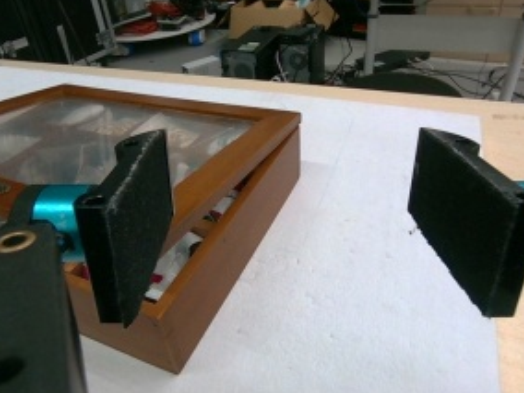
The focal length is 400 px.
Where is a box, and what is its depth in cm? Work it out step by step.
Location: (266, 10)
Edges: (231, 18), (330, 8)
Size in the image = sqrt((330 - 231)^2 + (18 - 8)^2) = 100 px
Actual size: about 63.7 cm
Distance from the camera = focal length * actual size / size in the image = 400 * 63.7 / 100 = 254.8 cm
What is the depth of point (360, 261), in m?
0.271
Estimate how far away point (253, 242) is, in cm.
27.7
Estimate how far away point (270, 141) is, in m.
0.284
